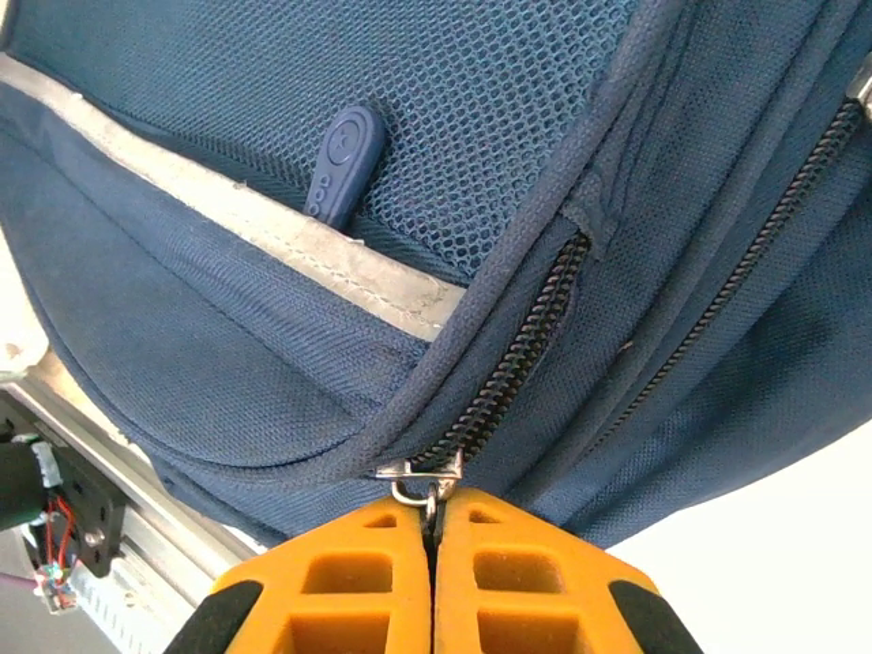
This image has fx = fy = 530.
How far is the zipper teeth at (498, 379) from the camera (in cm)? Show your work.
Real size ≈ 4.1 cm
Opposite edges: (435, 468), (578, 270)
Size in the image = sqrt((578 - 435)^2 + (468 - 270)^2) = 244 px
Distance = focal length * real size / size in the image = 530 * 4.1 / 244 = 8.9 cm
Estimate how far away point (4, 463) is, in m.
0.38
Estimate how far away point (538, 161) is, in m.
0.09
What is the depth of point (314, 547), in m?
0.07
